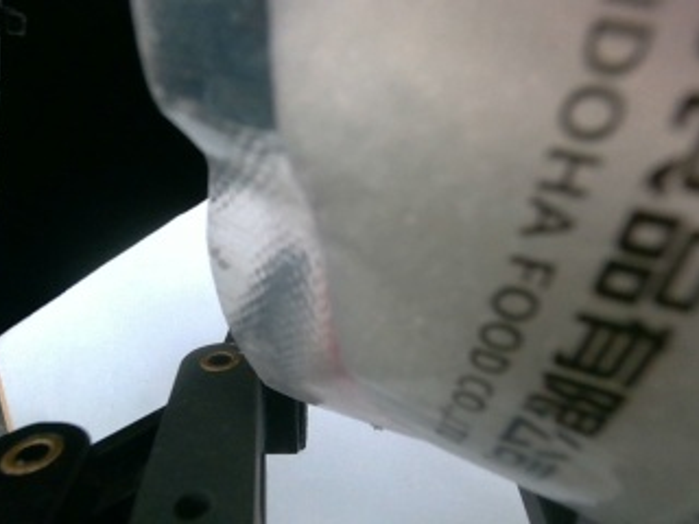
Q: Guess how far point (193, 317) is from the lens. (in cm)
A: 33.3
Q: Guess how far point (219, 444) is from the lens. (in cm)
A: 6.7
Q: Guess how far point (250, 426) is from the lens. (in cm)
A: 7.1
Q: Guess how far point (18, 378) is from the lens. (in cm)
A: 33.6
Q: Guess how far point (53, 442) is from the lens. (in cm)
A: 6.7
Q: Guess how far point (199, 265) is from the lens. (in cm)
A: 36.9
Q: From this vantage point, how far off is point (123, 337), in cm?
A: 33.7
